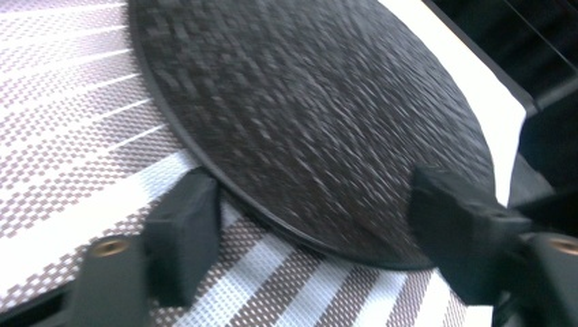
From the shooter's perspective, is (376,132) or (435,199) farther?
(376,132)

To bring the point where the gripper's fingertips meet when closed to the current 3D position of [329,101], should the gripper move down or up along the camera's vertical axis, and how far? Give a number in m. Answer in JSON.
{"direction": "up", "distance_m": 0.039}

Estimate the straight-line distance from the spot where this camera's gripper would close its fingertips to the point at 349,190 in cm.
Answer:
2.5

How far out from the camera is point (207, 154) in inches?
3.63

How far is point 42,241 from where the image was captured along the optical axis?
0.081 metres

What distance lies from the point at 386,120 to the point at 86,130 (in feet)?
0.477

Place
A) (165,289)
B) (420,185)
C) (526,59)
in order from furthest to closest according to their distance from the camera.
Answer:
(526,59) > (420,185) > (165,289)

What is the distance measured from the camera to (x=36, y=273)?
3.04 inches

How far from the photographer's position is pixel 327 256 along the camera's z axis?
123mm

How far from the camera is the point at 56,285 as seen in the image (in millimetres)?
78

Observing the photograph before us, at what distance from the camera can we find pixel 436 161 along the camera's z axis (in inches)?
6.78

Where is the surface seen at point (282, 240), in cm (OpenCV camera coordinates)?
(-0.2, 3.0, 11.7)

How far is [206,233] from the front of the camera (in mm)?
74

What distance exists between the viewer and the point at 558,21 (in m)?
1.213

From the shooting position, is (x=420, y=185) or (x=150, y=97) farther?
(x=150, y=97)

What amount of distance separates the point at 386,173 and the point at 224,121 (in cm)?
8.4

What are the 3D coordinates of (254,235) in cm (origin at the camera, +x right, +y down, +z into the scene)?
(-1.3, 2.7, 11.2)

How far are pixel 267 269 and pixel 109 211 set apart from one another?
5.6 centimetres

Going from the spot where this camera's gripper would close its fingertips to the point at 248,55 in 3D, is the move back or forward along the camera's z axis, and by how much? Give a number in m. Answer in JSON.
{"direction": "forward", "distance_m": 0.029}

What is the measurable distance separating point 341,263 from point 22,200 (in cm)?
11.0

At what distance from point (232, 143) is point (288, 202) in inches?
1.13

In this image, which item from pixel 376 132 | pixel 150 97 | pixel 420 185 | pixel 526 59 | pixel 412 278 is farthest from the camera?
pixel 526 59

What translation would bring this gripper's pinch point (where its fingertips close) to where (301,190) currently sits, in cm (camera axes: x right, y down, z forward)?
(-0.4, 0.4, 0.1)

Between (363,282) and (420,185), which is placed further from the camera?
(363,282)

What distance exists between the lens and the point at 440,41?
0.325 meters

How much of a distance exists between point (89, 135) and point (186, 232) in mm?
64

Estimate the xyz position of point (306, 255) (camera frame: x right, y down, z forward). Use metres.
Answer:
(0.007, 0.037, 0.118)
